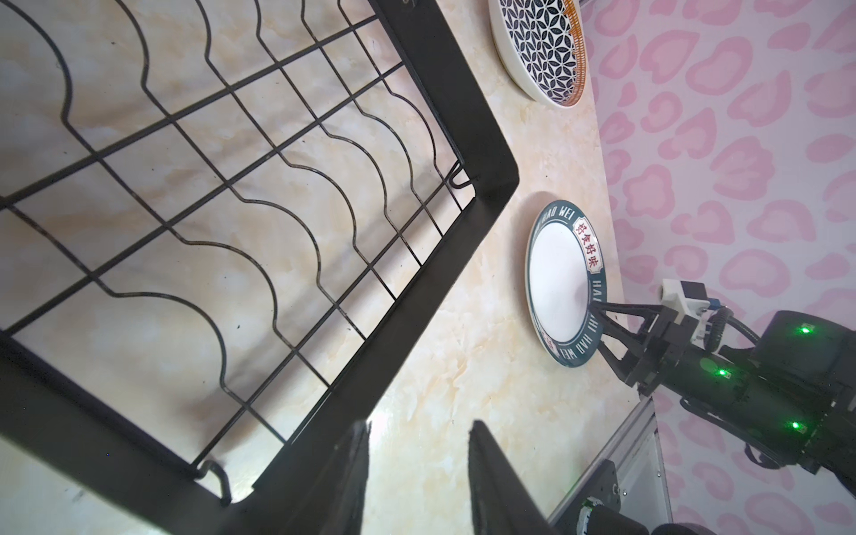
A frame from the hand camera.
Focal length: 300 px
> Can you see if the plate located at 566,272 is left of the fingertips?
No
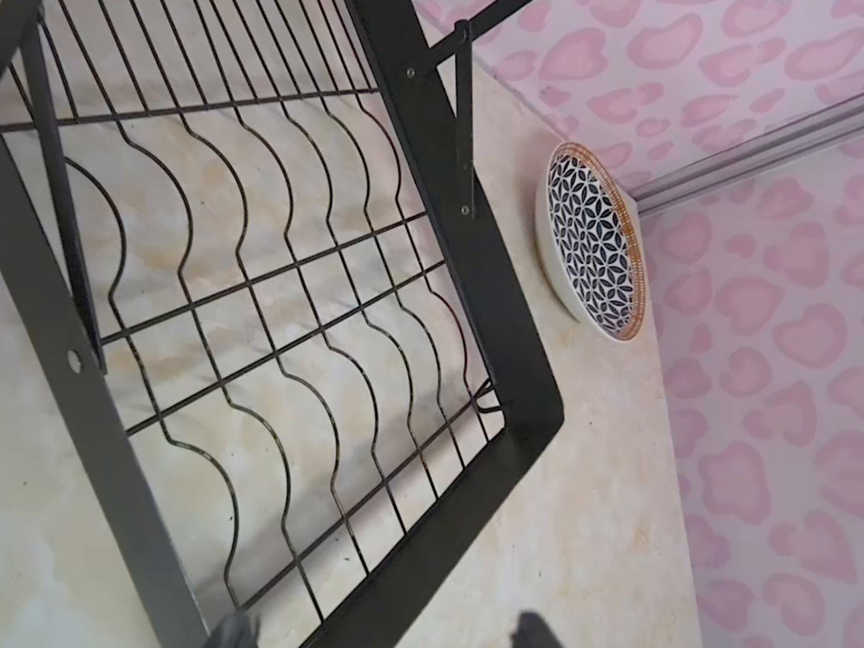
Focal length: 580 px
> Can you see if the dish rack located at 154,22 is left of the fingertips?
Yes
